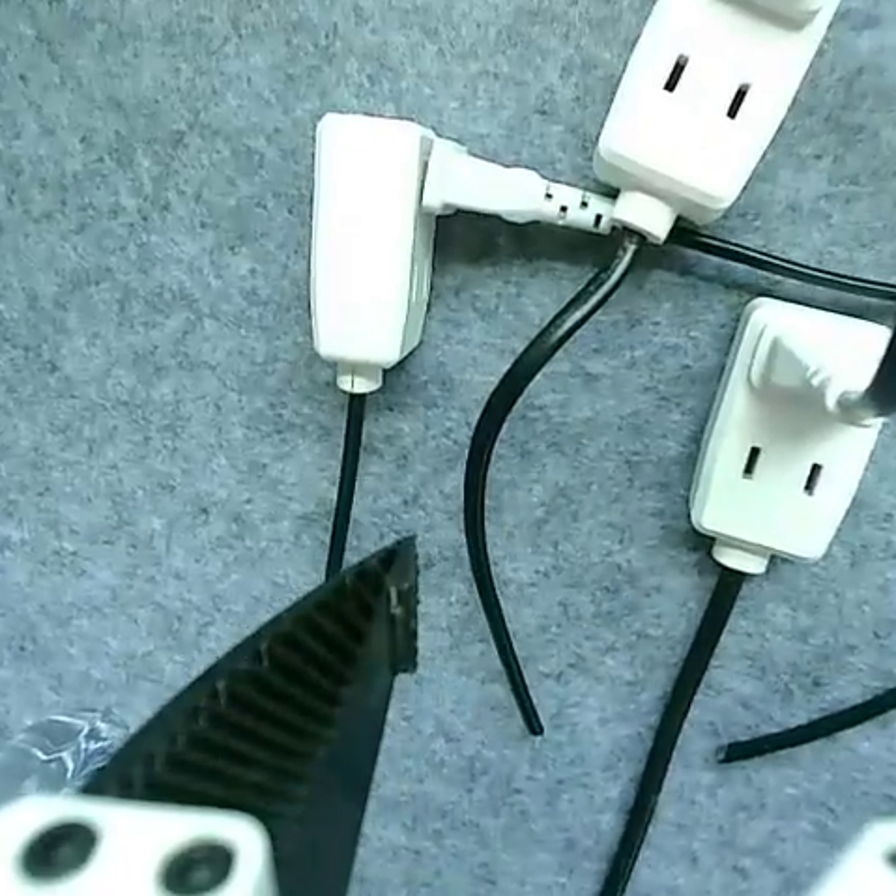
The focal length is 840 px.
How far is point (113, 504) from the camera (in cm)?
22.1
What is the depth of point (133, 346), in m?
0.209
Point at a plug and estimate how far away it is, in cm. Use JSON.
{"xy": [795, 356], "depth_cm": 14.1}
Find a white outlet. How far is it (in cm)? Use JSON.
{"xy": [709, 96], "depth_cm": 14.6}
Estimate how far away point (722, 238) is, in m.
0.174
